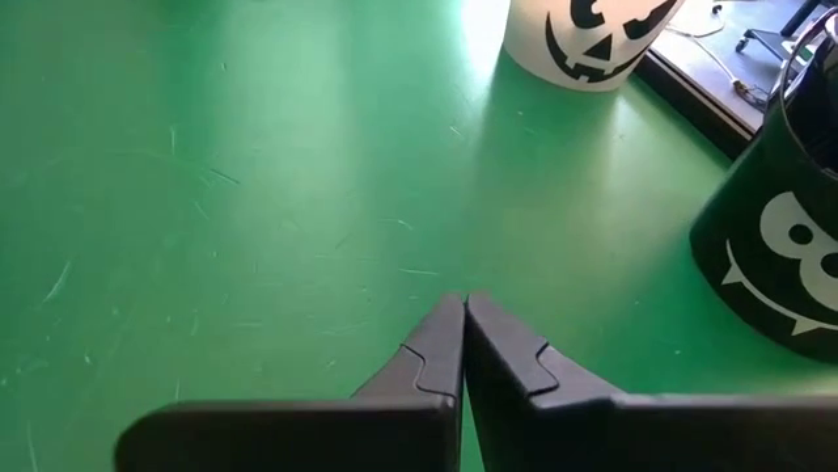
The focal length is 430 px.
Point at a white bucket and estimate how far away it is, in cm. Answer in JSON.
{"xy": [589, 41], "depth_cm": 30.3}
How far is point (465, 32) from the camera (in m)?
0.368
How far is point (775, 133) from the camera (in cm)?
18.4
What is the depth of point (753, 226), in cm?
20.0
